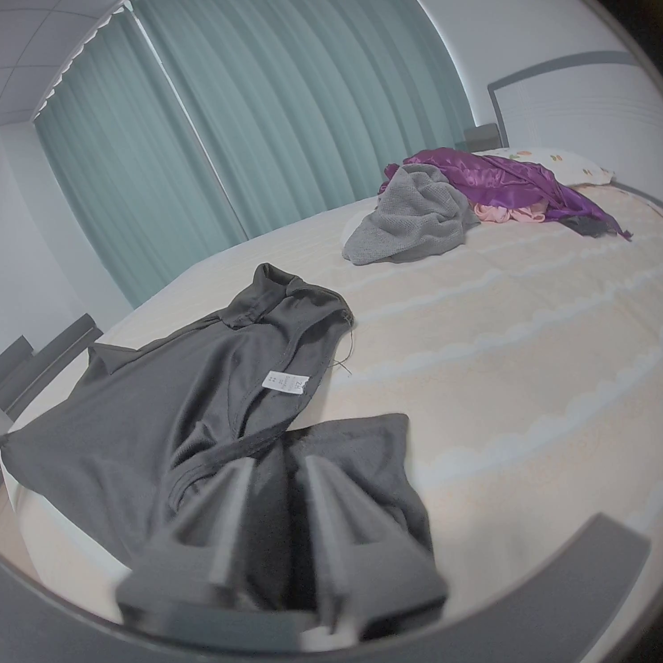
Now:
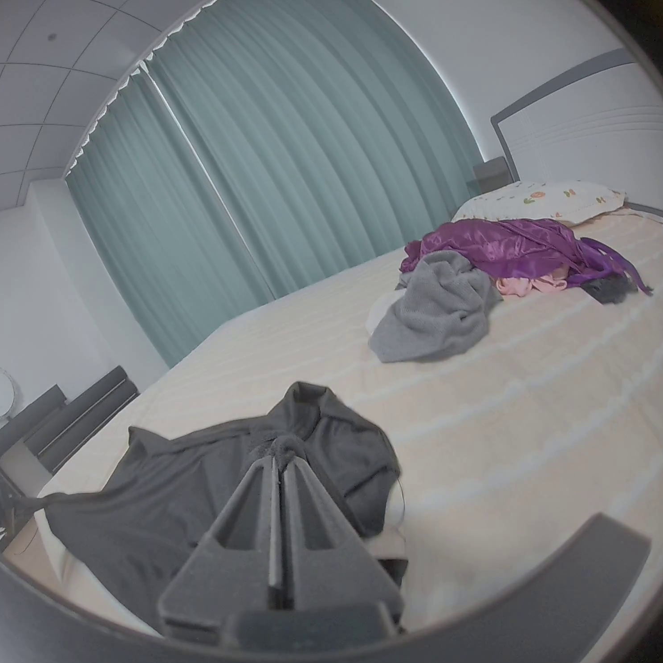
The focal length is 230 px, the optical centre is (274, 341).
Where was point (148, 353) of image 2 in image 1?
[117, 301]
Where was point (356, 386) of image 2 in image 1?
[328, 283]
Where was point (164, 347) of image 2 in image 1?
[134, 294]
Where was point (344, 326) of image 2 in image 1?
[318, 247]
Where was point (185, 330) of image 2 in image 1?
[155, 276]
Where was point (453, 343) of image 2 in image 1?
[430, 241]
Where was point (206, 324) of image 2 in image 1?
[177, 269]
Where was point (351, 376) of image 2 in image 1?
[323, 278]
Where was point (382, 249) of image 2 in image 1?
[363, 196]
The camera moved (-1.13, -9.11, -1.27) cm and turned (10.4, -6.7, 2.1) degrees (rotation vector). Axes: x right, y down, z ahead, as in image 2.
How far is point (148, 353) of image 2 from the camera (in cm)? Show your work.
Match in image 1: (117, 301)
Lens distortion: too large to triangulate
Depth by eye ≈ 241.4 cm
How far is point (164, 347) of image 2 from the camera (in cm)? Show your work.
Match in image 1: (134, 294)
Lens distortion: too large to triangulate
Depth by eye ≈ 242.9 cm
